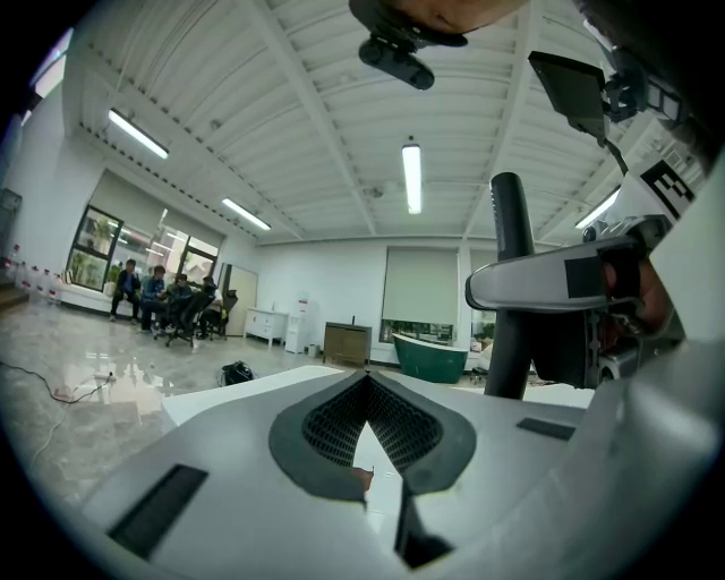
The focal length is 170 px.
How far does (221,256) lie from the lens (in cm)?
362.7

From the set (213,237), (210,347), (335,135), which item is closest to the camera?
(335,135)

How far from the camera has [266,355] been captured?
8.779 ft

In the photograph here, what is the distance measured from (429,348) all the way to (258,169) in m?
3.81

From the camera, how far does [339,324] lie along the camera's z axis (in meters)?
2.95

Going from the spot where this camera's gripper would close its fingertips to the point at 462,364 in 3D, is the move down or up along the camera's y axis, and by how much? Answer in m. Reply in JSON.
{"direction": "down", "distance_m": 1.118}

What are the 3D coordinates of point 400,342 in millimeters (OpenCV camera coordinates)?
(541, 860, 2591)

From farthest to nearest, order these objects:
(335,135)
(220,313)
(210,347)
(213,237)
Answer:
(213,237) > (220,313) > (210,347) > (335,135)

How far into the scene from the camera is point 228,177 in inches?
80.80

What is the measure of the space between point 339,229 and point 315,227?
23.00 inches

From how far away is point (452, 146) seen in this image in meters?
1.55

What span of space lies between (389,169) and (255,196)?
243.4cm

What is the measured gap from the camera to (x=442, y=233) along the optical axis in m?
3.22

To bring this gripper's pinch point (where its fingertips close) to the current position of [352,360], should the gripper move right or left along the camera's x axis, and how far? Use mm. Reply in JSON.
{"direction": "left", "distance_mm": 232}

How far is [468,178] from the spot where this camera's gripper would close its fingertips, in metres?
2.84

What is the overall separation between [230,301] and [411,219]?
13.943 ft

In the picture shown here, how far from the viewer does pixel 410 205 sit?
232.6cm

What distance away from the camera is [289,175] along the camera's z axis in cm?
227.1

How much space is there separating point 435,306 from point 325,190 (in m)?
2.98

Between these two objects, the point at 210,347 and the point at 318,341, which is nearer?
the point at 210,347

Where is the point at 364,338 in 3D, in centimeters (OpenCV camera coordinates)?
(-3.1, 84.7, 281.9)

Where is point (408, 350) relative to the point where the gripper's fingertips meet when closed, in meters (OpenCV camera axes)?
(0.642, 0.909, 2.391)

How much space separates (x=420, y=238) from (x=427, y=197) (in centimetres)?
115.5

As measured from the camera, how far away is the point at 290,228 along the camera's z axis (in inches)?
142.43

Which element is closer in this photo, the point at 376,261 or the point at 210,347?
the point at 210,347

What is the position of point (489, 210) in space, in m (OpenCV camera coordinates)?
(2.164, -1.366, 2.457)
